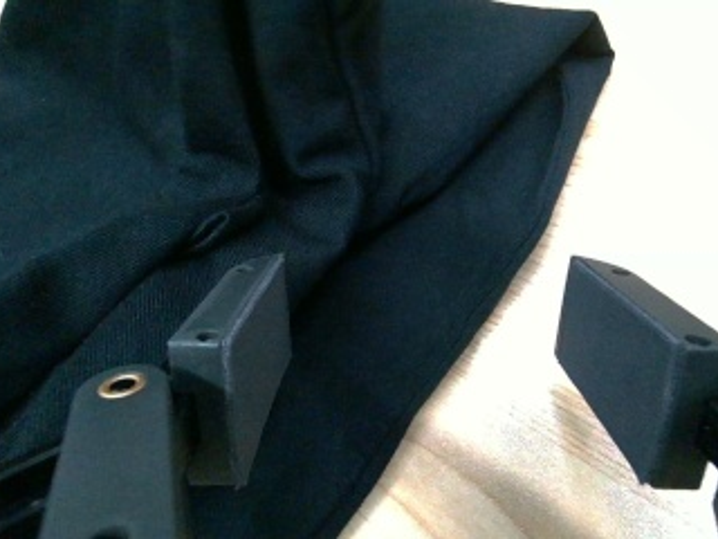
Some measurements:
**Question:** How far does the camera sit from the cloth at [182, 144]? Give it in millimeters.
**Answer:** 164 mm

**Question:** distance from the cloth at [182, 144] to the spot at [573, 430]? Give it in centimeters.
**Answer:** 14.4 cm

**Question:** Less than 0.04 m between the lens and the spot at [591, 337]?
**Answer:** nope

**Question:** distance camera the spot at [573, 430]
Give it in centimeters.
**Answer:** 10.6 cm

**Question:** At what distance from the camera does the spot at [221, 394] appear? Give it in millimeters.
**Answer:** 71 mm

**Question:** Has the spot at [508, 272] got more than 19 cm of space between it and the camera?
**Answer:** nope

